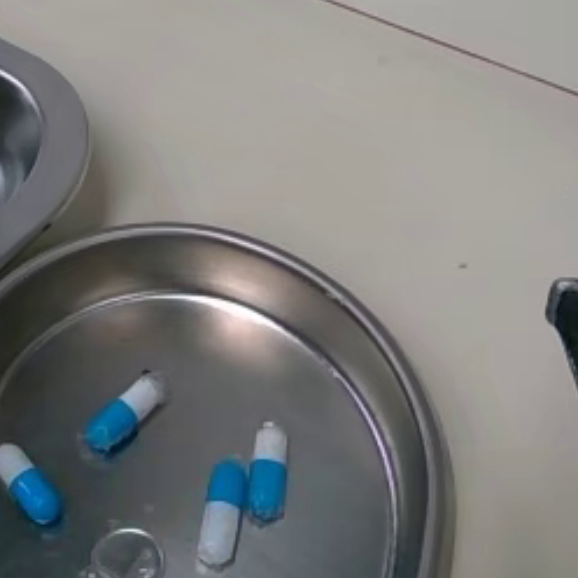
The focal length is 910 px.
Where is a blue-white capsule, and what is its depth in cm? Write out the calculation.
Position in the image: (31, 490)
Edge pixels: (0, 449), (56, 521)
Size in pixels = sqrt((56 - 0)**2 + (521 - 449)**2) = 91 px
Real size ~ 2.0 cm
Depth = focal length * real size / size in pixels = 910 * 2.0 / 91 = 20.0 cm
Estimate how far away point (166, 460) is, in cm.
19.6
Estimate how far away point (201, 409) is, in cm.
20.3
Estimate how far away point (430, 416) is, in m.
0.182
